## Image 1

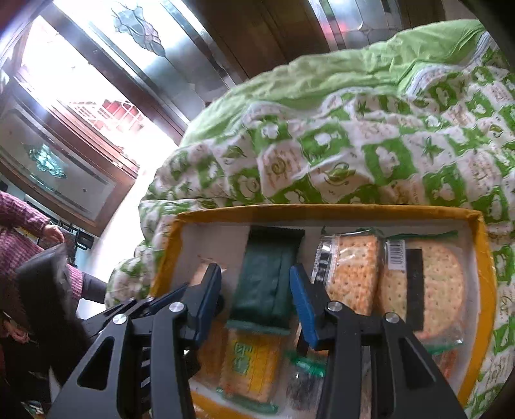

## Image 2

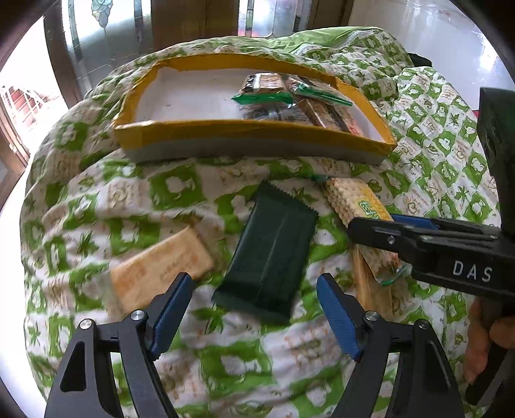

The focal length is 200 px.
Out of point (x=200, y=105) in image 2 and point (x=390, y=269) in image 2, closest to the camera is point (x=390, y=269) in image 2.
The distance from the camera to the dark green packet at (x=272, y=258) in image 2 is 13 centimetres.
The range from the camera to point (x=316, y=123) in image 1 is 17 centimetres.
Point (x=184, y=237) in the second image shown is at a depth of 13 centimetres.
